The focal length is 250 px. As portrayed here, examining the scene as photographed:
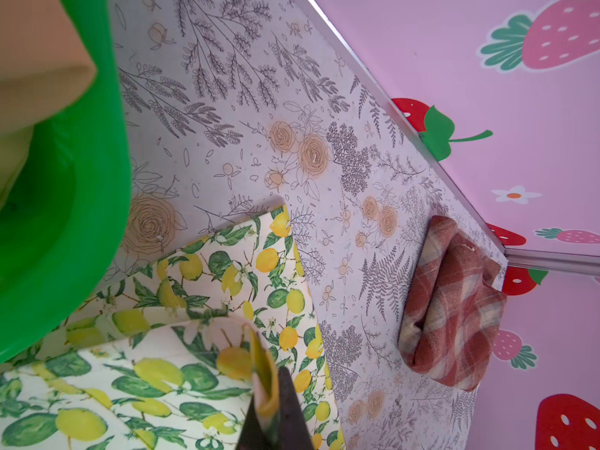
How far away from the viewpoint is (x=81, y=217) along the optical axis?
8.4 cm

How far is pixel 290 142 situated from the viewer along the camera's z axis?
0.25 metres

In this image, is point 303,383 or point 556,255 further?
point 556,255

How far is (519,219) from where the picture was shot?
1.744ft

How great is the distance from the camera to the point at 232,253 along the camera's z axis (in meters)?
0.21

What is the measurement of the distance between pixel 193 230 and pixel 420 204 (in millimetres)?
333

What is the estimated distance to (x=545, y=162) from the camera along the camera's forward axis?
0.38 m

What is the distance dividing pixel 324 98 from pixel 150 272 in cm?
22.9

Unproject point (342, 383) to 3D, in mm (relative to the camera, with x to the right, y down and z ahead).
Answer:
(51, 184, 312)

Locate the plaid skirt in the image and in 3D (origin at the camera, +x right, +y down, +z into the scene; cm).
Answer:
[451,311], at (21.7, 11.9, 38.4)

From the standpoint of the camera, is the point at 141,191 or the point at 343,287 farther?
the point at 343,287

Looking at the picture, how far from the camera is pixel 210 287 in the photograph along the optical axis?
0.20m

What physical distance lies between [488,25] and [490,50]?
0.03m

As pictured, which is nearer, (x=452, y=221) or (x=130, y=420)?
(x=130, y=420)

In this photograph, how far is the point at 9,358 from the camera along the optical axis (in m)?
0.07

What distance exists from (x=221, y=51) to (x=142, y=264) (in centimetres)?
17.0

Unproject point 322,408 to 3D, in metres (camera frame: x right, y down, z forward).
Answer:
(0.025, 0.201, 0.291)

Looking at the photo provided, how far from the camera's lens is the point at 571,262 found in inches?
23.06
